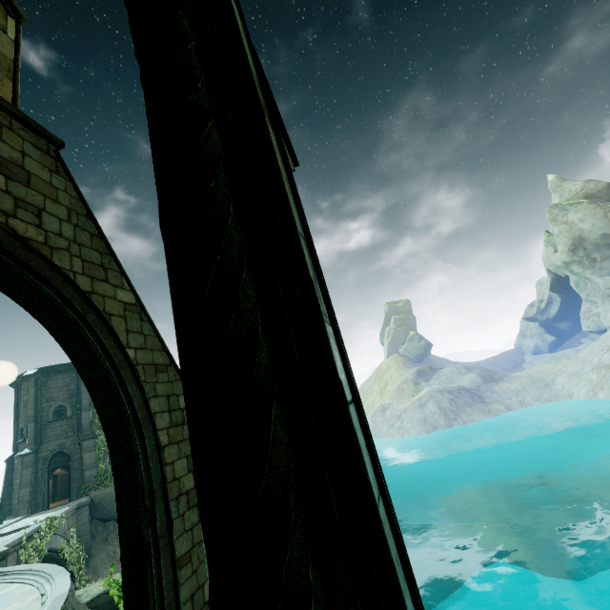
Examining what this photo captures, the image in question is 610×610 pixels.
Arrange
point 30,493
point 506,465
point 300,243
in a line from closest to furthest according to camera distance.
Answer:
point 300,243 < point 30,493 < point 506,465

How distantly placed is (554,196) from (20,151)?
226ft

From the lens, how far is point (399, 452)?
37.5 meters

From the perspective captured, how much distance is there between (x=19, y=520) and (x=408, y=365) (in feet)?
197

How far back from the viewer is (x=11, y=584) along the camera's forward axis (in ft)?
23.9

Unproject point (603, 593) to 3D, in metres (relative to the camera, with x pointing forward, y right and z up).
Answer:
(9.23, 9.04, -8.72)

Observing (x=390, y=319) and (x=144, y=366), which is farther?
(x=390, y=319)

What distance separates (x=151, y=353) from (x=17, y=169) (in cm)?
354

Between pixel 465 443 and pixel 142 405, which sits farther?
pixel 465 443

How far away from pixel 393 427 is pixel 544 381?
20045mm

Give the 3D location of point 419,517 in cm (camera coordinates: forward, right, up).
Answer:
(2791, 1051, -1940)

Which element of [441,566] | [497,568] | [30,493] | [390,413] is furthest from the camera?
[390,413]

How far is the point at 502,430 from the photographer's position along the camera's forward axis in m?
33.5

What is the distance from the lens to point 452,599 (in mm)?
12992

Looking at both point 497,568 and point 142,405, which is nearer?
point 142,405

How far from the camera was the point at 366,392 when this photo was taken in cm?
6962

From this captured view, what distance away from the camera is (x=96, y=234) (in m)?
5.63

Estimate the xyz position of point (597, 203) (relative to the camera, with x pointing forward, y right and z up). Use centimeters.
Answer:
(4638, 4442, 1543)

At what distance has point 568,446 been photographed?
27.7 metres

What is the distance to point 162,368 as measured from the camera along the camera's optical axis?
20.1ft

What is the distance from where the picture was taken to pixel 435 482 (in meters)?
31.6

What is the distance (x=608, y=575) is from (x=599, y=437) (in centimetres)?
2506

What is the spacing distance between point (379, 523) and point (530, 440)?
38940 mm
